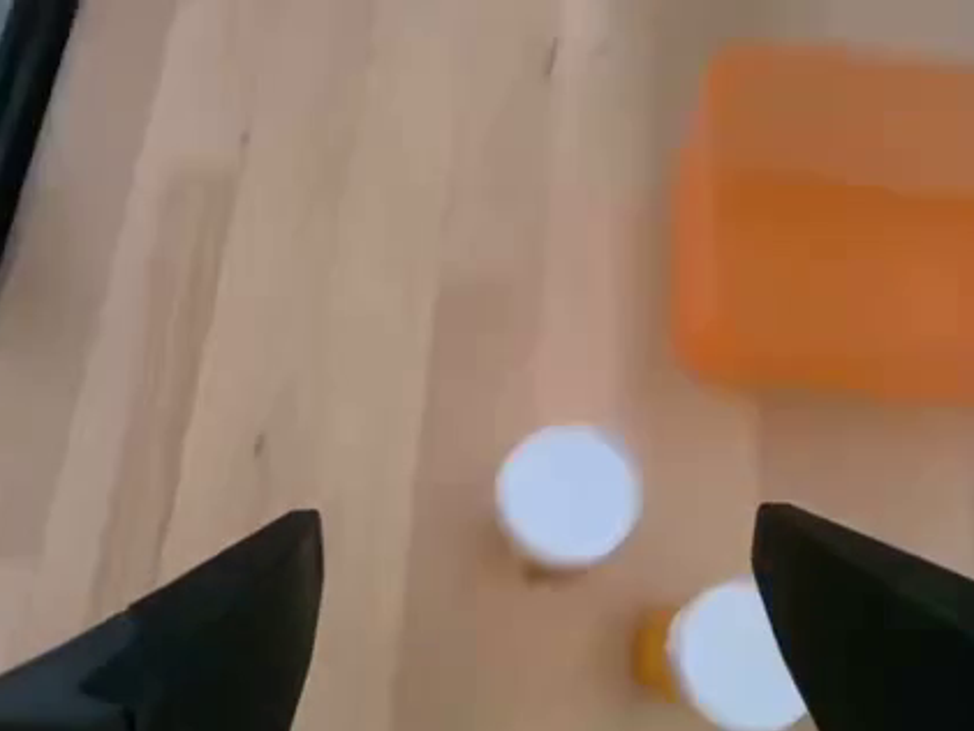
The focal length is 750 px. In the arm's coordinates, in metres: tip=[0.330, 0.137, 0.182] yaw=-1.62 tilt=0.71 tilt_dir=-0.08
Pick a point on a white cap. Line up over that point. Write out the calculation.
White cap: at (565, 477)
Going straight down, the gripper lands at: (495, 630)
Gap right in the image ~ 0.020 m
Gap up in the image ~ 0.043 m
Image right, in the arm's axes = (cos(yaw), sin(yaw)) = (cos(-1.62), sin(-1.62)) = (-0.049, -0.999)
Image up, in the arm's axes = (-sin(yaw), cos(yaw)) = (0.999, -0.049)
Move = gap right * image right + gap up * image up = 0.020 * (-0.049, -0.999) + 0.043 * (0.999, -0.049) = (0.042, -0.022) m
New position = tip + move = (0.330, 0.137) + (0.042, -0.022) = (0.372, 0.115) m
Length of the move = sqrt(0.042**2 + (-0.022)**2) = 0.047 m
Lined up to begin with (within 0.02 m)? 0.047 >= 0.02, so no
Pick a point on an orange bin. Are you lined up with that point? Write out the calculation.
Orange bin: at (931, 253)
Going straight down, the gripper lands at: (495, 630)
Gap right in the image ~ 0.206 m
Gap up in the image ~ 0.171 m
Image right, in the arm's axes = (cos(yaw), sin(yaw)) = (cos(-1.62), sin(-1.62)) = (-0.049, -0.999)
Image up, in the arm's axes = (-sin(yaw), cos(yaw)) = (0.999, -0.049)
Move = gap right * image right + gap up * image up = 0.206 * (-0.049, -0.999) + 0.171 * (0.999, -0.049) = (0.161, -0.214) m
New position = tip + move = (0.330, 0.137) + (0.161, -0.214) = (0.491, -0.077) m
Length of the move = sqrt(0.161**2 + (-0.214)**2) = 0.268 m
Lined up (within 0.02 m)? 0.268 >= 0.02, so no
